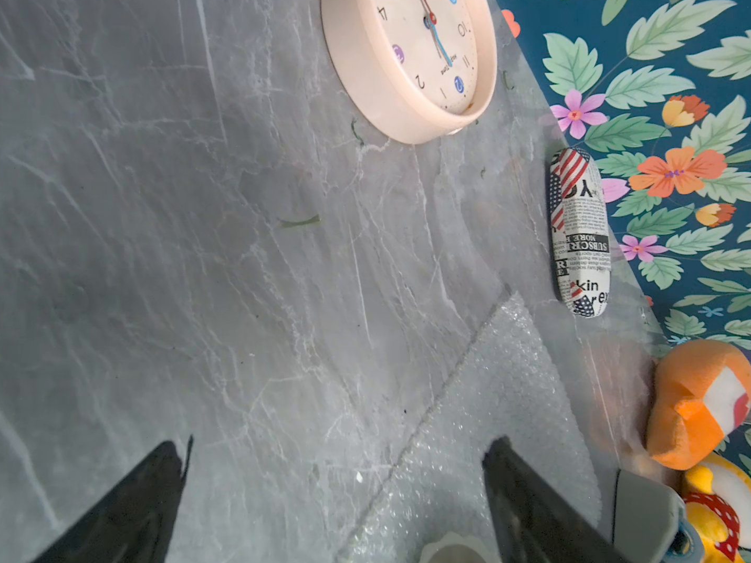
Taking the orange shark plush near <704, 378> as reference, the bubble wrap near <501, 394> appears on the left side in the photo.
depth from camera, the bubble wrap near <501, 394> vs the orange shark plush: closer
